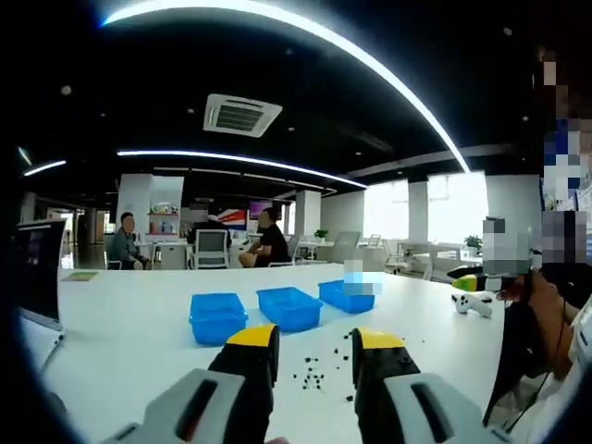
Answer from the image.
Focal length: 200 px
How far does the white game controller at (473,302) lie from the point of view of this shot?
About 41.4 cm.

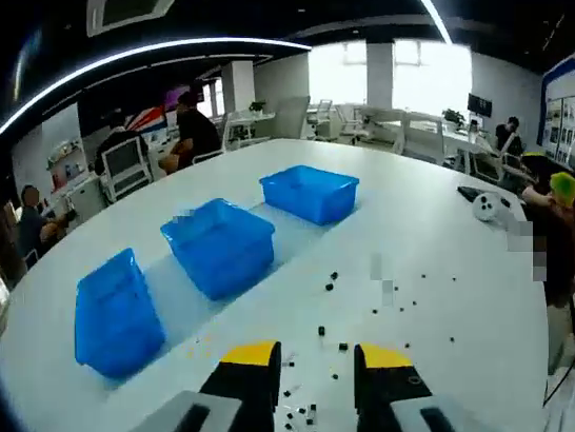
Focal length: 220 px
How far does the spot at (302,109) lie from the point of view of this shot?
About 136.8 cm.

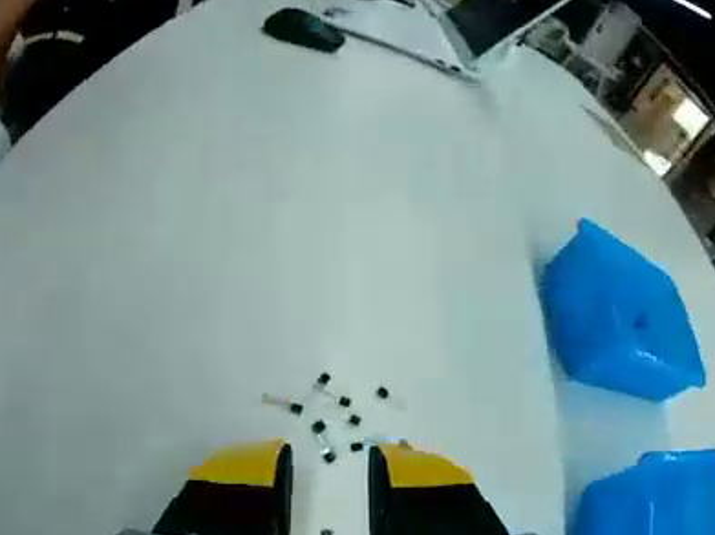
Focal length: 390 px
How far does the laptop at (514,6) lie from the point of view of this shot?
About 49.1 cm.

